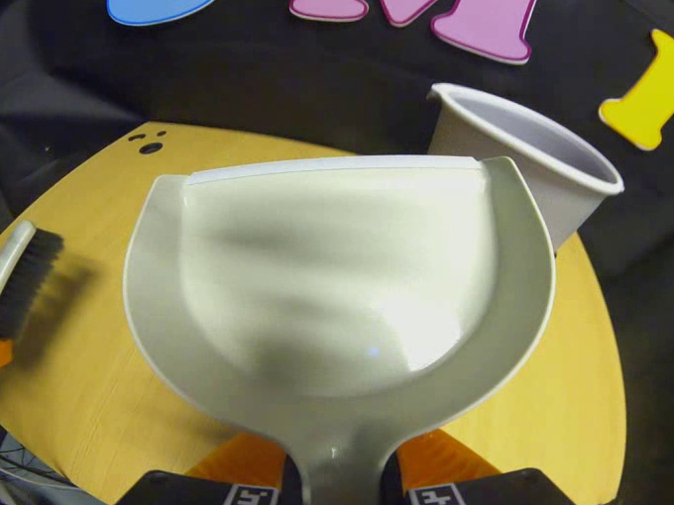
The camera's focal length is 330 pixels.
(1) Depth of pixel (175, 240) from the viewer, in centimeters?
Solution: Approximately 16.1 centimeters.
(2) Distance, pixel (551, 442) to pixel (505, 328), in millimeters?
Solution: Approximately 316 millimeters.
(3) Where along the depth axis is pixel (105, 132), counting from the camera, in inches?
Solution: Approximately 22.2 inches.
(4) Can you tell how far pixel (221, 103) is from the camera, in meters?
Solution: Approximately 0.540 meters.
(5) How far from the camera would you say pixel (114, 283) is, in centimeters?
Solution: Approximately 32.4 centimeters.
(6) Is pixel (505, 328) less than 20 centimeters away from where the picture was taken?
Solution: Yes.
